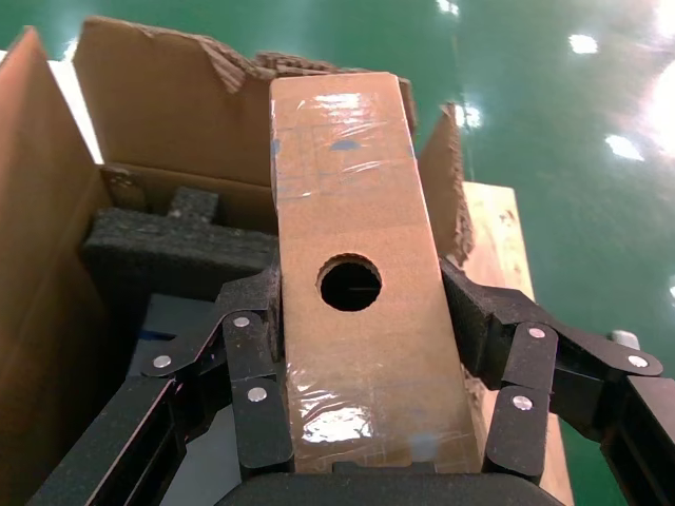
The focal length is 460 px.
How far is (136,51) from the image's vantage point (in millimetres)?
305

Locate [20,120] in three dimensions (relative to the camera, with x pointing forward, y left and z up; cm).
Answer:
(29.4, 20.6, 8.6)

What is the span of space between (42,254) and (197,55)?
190 mm

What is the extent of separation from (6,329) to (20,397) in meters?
0.06

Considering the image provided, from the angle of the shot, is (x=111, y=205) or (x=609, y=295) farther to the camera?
(x=609, y=295)

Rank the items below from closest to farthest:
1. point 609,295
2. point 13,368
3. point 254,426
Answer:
point 254,426 → point 13,368 → point 609,295

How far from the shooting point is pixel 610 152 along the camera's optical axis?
5.888 ft

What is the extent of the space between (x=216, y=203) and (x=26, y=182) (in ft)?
0.53

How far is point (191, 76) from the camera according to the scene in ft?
1.05

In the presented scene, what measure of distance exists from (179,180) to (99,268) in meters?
0.11

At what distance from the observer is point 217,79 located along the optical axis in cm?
32.2

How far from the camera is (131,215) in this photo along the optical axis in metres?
0.41

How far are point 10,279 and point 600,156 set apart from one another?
6.433ft

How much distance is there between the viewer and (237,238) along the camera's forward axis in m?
0.42

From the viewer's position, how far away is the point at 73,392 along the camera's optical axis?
412 mm

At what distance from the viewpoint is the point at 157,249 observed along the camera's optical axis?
396mm

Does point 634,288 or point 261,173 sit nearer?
point 261,173

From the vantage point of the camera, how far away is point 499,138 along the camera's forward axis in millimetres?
1716

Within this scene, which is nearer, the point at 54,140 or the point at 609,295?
the point at 54,140

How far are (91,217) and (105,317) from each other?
112mm

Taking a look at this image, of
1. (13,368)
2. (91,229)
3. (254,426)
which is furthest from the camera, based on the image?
(91,229)

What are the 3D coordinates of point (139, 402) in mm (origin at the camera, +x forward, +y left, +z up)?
(89, 39, -29)

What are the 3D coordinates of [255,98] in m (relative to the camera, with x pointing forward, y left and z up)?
(0.335, 0.060, 0.112)
